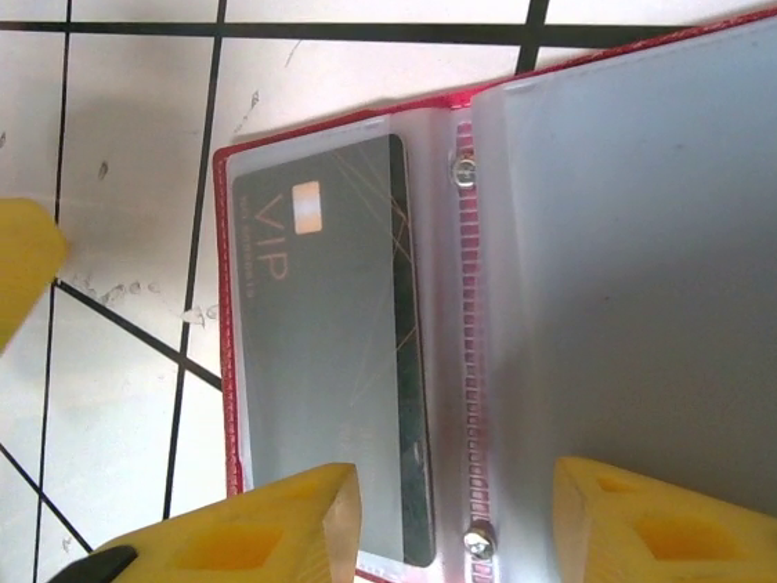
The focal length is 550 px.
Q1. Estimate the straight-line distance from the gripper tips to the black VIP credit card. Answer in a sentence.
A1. Measured at the fingertips, my distance to the black VIP credit card is 2.0 in.

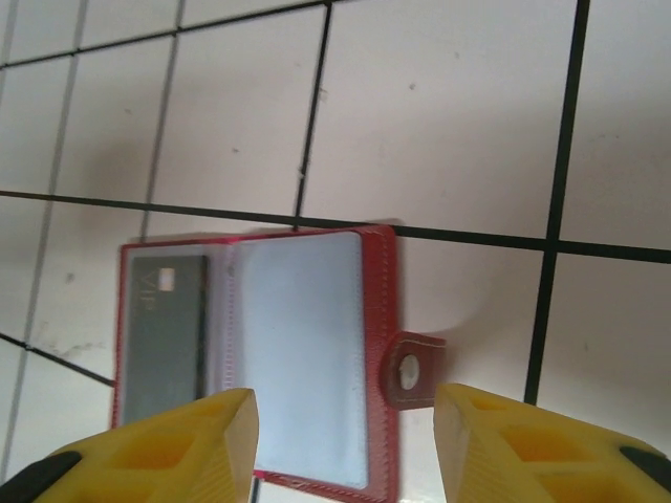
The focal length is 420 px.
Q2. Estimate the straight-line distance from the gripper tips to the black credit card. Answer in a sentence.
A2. Measured at the fingertips, my distance to the black credit card is 5.9 in.

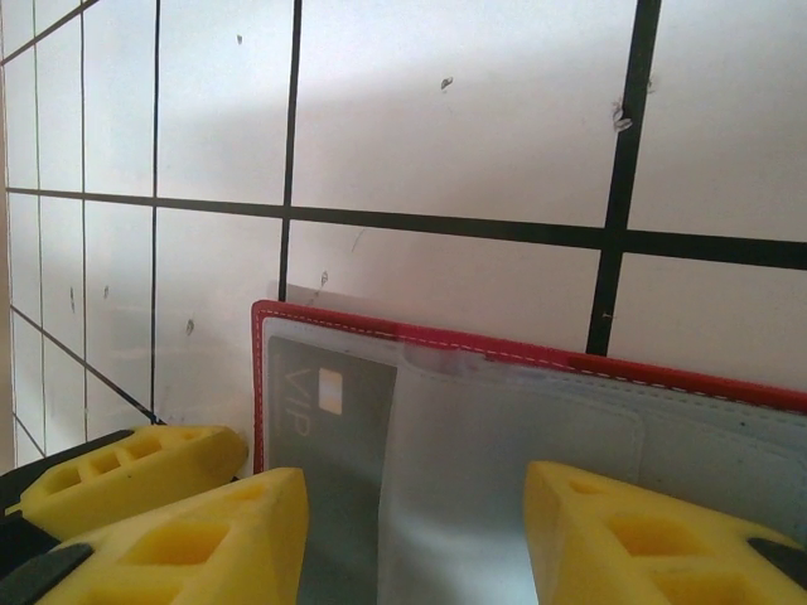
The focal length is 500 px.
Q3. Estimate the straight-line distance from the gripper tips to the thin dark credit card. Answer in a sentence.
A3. Measured at the fingertips, my distance to the thin dark credit card is 1.9 in.

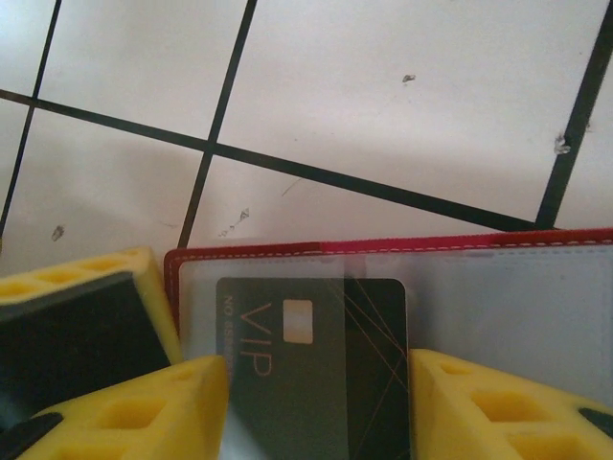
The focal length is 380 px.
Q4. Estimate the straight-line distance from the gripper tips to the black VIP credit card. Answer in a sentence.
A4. Measured at the fingertips, my distance to the black VIP credit card is 0.4 in.

